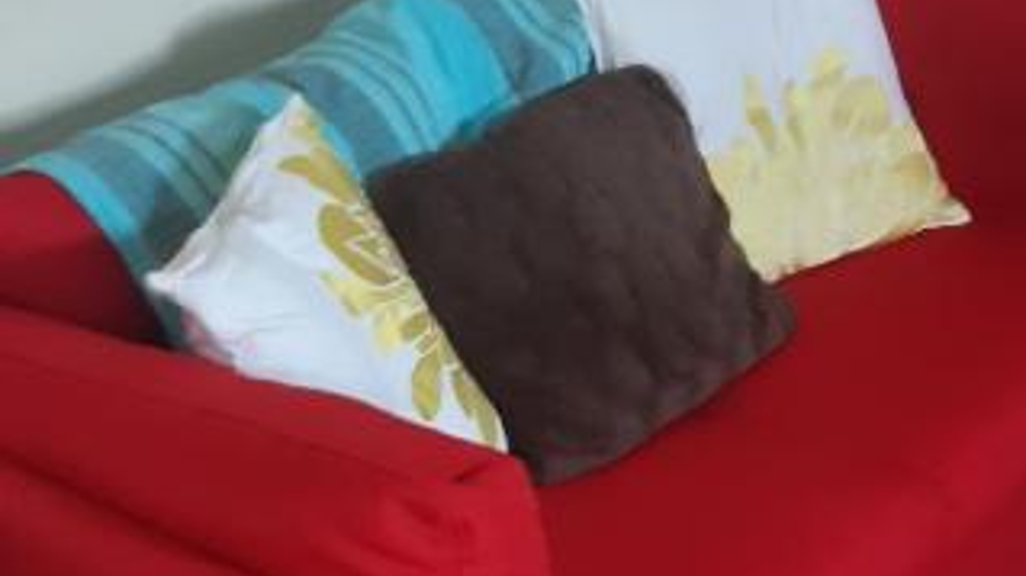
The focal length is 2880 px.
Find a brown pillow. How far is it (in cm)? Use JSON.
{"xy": [583, 268], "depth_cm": 324.3}
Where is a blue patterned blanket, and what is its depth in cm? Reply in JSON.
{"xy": [368, 82], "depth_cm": 331.5}
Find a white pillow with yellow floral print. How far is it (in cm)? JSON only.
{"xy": [779, 85], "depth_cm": 359.9}
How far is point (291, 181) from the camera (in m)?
3.040
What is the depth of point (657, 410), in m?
3.234
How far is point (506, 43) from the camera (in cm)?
346.4
